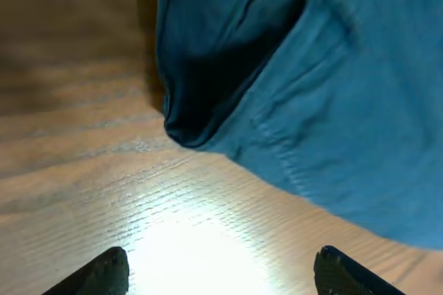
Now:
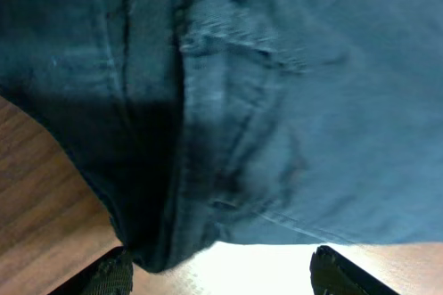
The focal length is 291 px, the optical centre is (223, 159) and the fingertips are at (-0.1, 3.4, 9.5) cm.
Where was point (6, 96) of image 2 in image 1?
out of view
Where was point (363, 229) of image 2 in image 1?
[326, 193]
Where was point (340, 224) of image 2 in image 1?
[316, 180]
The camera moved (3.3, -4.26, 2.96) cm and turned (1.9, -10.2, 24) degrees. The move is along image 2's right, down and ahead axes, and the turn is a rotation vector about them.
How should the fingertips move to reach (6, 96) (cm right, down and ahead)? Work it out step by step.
Same point in image 1: out of view, so can't triangulate
Estimated depth ≈ 12.3 cm
Right of the camera = (x − centre x) × depth ÷ focal length = (6 − 223) × 12.3 ÷ 291 = -9.2 cm
Down from the camera = (y − centre y) × depth ÷ focal length = (96 − 159) × 12.3 ÷ 291 = -2.7 cm
From the fingertips = (right, down, depth) − fingertips = (-9.2, -2.7, 12.3) − (-0.1, 3.4, 9.5) = (-9.1, -6.1, 2.8) cm
Would closing now pinch that exact spot? no
